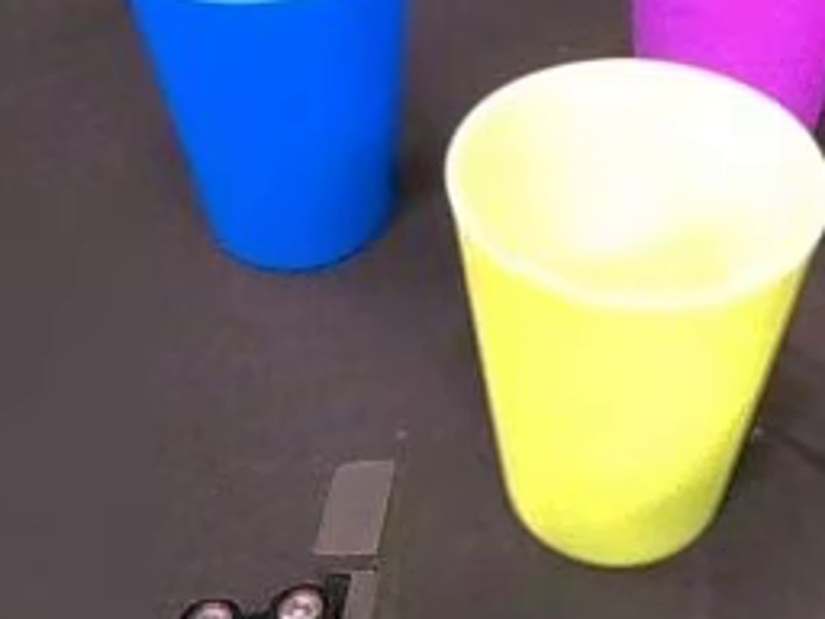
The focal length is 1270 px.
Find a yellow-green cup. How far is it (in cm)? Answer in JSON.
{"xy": [642, 201], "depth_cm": 24.7}
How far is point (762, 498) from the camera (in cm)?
25.9
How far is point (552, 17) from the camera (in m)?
0.398
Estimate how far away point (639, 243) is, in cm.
25.2
